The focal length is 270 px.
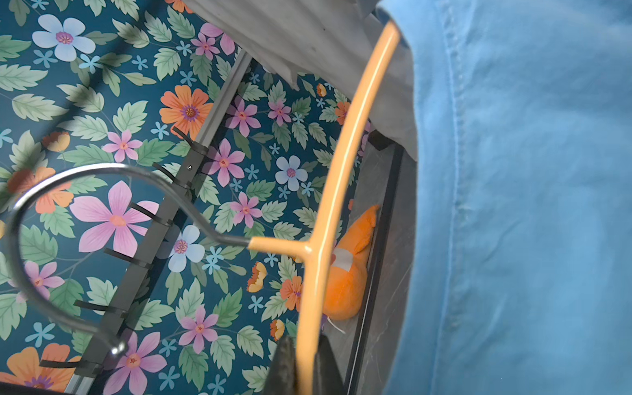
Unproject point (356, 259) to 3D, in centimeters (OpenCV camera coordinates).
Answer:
(7.3, 10.9, 51.3)

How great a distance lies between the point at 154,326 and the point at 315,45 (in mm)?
505

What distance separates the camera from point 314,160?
0.726 meters

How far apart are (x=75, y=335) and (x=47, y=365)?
0.153ft

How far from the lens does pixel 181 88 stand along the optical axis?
575 mm

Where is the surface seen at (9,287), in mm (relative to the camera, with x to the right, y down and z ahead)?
(-455, 125, 390)

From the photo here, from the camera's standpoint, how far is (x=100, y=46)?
509 mm

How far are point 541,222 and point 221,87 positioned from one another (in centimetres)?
65.5

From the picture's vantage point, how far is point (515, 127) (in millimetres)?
86

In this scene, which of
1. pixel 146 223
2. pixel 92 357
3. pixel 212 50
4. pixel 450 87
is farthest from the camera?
pixel 212 50

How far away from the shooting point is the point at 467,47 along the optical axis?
0.085m

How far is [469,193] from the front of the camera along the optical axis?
0.269ft

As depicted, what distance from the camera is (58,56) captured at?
0.470 meters

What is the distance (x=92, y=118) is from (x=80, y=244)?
0.699ft

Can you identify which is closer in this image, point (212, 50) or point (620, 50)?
point (620, 50)

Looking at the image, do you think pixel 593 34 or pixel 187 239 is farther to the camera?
pixel 187 239

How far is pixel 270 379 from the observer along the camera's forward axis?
0.235 feet
